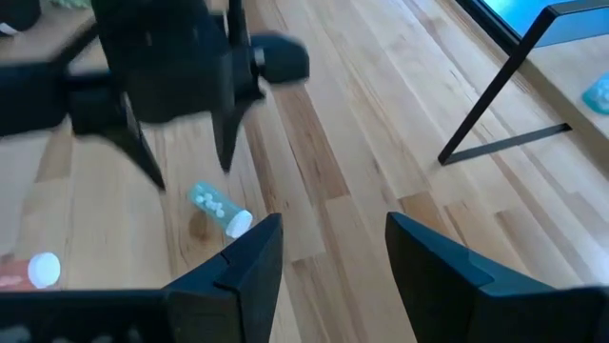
Input: What advance is still needed to bring the fingertips level with the white cap at x=45, y=266 (m)?
Output: ~0.11m.
Input: What advance is still needed to bring the fingertips level with the bottle at x=233, y=217 (m)?
Output: ~0.16m.
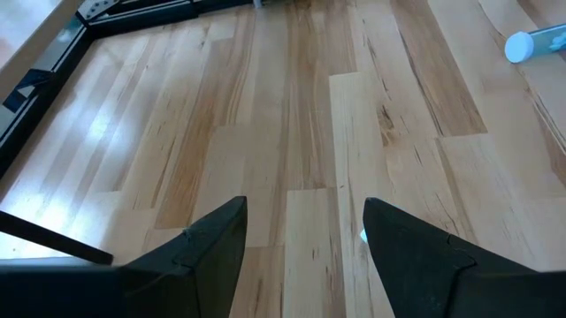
Input: What advance is still needed to bring the fingertips level with the white cap at x=519, y=45 (m)?
Output: ~0.19m.
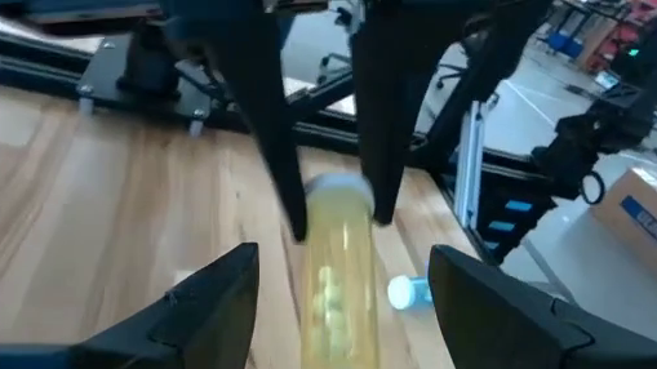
Input: What advance is still needed to bring the fingertips level with the white cap at x=402, y=290 (m)?
Output: ~0.20m.
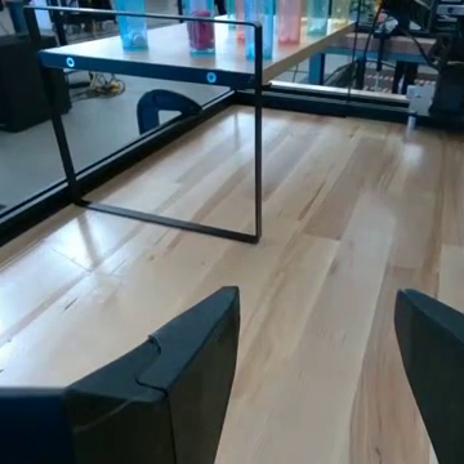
Input: What advance is still needed to bring the fingertips level with the bottle at x=291, y=30 (m)?
Output: ~0.38m.
